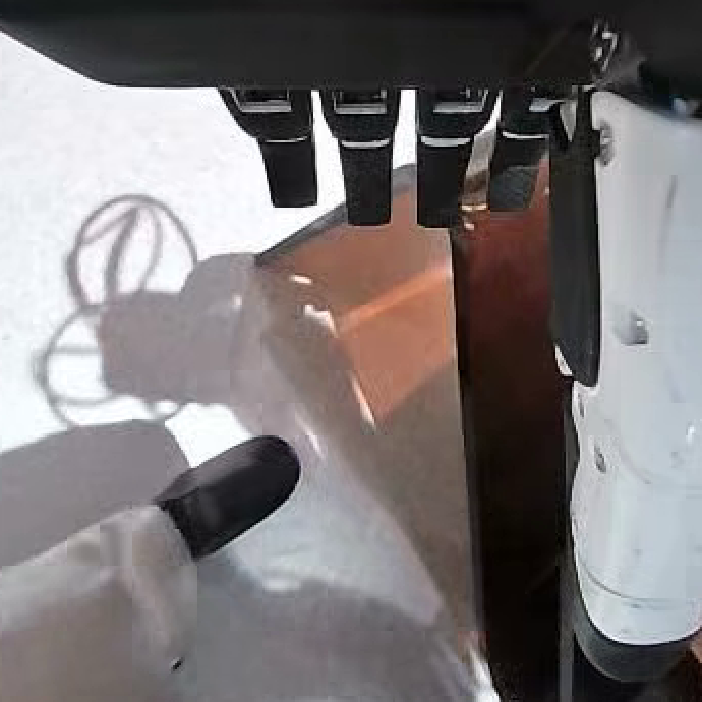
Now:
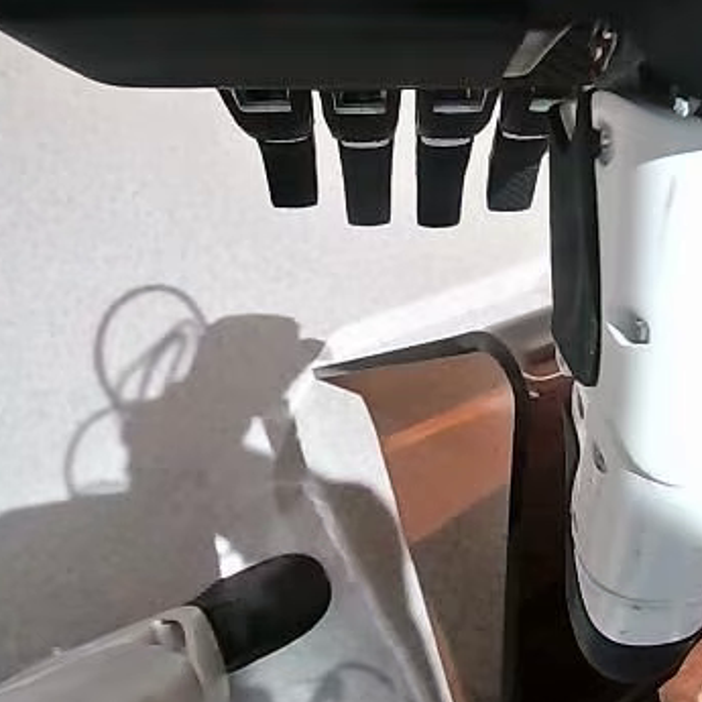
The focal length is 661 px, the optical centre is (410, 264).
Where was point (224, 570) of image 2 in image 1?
[193, 460]
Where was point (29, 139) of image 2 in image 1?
out of view
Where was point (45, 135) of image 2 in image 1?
out of view
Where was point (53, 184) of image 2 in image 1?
out of view
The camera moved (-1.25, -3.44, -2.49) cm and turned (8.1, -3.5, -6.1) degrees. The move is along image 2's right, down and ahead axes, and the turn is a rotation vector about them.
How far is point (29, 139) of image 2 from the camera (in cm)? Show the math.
In image 1: out of view, so can't triangulate
Estimated depth: about 57.6 cm
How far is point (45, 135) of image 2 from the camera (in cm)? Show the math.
In image 1: out of view, so can't triangulate
Estimated depth: about 58.1 cm
